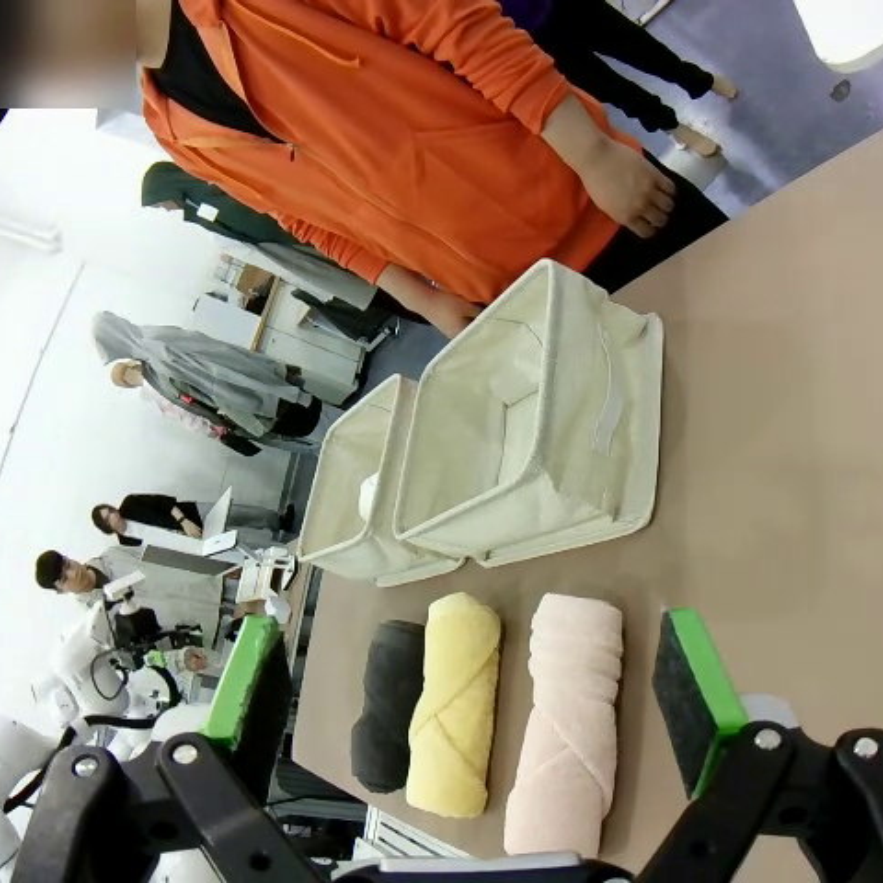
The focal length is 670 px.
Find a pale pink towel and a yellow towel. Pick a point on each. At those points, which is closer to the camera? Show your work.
Pale pink towel: at (560, 799), depth ≈ 44.7 cm
Yellow towel: at (460, 663), depth ≈ 63.3 cm
Depths: 44.7 < 63.3
Closer to the camera: pale pink towel
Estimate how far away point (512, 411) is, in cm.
79.6
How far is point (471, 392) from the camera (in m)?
0.794
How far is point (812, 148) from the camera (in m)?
1.523
